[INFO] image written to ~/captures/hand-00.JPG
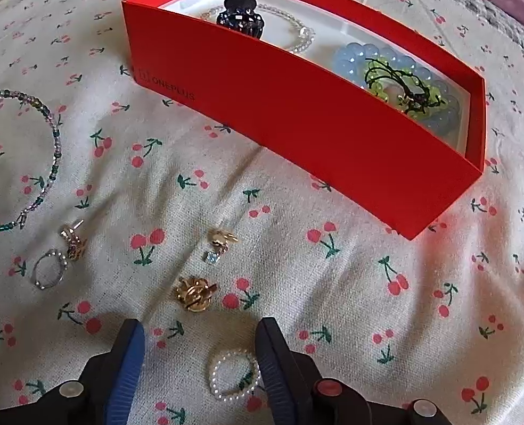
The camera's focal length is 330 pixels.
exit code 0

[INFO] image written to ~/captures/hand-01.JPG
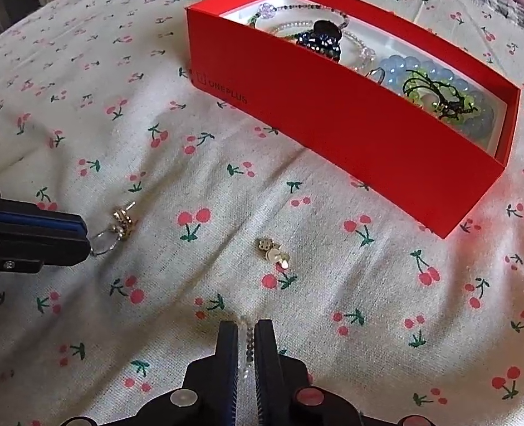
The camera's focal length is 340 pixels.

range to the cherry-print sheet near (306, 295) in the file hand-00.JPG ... 127 millimetres
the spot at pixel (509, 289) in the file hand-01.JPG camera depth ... 133 millimetres
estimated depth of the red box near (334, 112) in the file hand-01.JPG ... 154 millimetres
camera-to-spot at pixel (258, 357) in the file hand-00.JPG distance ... 108 millimetres
